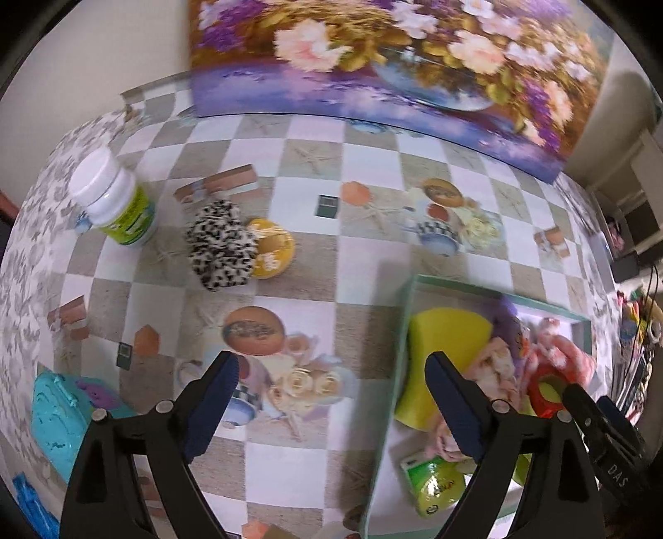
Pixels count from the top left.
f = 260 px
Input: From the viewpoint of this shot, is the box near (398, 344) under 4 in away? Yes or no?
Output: no
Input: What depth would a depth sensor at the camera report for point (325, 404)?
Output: ~7.3 in
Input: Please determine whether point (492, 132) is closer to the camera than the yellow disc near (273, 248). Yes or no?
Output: no
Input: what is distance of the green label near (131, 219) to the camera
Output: ~6.7 in
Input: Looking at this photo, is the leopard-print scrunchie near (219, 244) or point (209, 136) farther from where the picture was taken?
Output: point (209, 136)
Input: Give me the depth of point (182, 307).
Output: ~7.7 in
